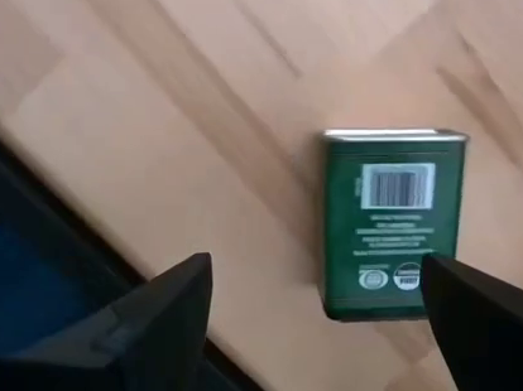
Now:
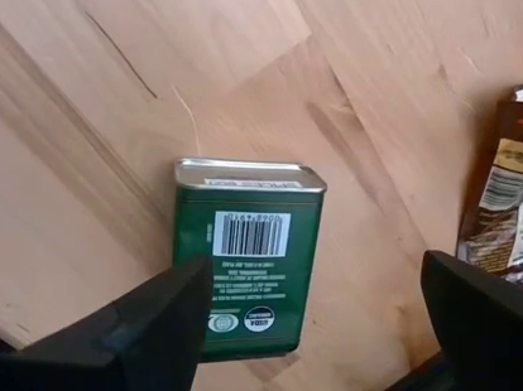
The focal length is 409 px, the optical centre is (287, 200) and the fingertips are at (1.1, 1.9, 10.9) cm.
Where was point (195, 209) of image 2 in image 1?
[343, 162]
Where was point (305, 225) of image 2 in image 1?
[449, 174]
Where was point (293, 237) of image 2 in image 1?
[439, 188]
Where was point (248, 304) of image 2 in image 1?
[397, 259]
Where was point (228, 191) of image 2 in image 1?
[373, 142]
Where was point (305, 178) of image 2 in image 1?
[444, 135]
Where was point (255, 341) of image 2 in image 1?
[406, 300]
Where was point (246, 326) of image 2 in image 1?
[396, 283]
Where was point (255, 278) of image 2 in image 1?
[404, 231]
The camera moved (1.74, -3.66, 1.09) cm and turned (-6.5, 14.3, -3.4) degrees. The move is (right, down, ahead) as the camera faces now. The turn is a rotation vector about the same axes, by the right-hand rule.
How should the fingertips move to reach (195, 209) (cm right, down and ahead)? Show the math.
Match in image 1: (343, 162)
Lens distortion: small
With the camera's turn undone = (343, 162) rotated by (6.5, -14.3, 3.4) degrees = (244, 115)
Shift in y = 115 − 209 = -94 px
Pixels from centre = 115 − 200 = -85 px
Depth = (focal length × move down − pixels from centre × move ahead) ÷ shift = (409 × (-3.66) − (-85) × 1.09) ÷ (-94) = (-1496.94 − (-92.65)) ÷ (-94) = -1404.29 ÷ (-94) = 14.9 cm
Right of the camera = (x − centre x) × depth ÷ focal length = (195 − 287) × 14.9 ÷ 409 = -3.4 cm
Down from the camera = (y − centre y) × depth ÷ focal length = (209 − 200) × 14.9 ÷ 409 = 0.3 cm
Offset = (right, down, depth) − fingertips = (-3.4, 0.3, 14.9) − (1.1, 1.9, 10.9) = (-4.5, -1.6, 4.0) cm
If I closed now, would that point be between the fingertips? no
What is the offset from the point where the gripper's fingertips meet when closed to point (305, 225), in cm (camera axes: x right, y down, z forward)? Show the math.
Match in image 1: (449, 174)
Lens distortion: small
With the camera's turn undone = (449, 174) rotated by (6.5, -14.3, 3.4) degrees = (343, 136)
Shift in y = 136 − 225 = -89 px
Pixels from centre = 136 − 200 = -64 px
Depth = (focal length × move down − pixels from centre × move ahead) ÷ shift = (409 × (-3.66) − (-64) × 1.09) ÷ (-89) = (-1496.94 − (-69.76)) ÷ (-89) = -1427.18 ÷ (-89) = 16.0 cm
Right of the camera = (x − centre x) × depth ÷ focal length = (305 − 287) × 16.0 ÷ 409 = 0.7 cm
Down from the camera = (y − centre y) × depth ÷ focal length = (225 − 200) × 16.0 ÷ 409 = 1.0 cm
Offset = (right, down, depth) − fingertips = (0.7, 1.0, 16.0) − (1.1, 1.9, 10.9) = (-0.4, -0.9, 5.1) cm
If I closed now, would that point be between the fingertips? no
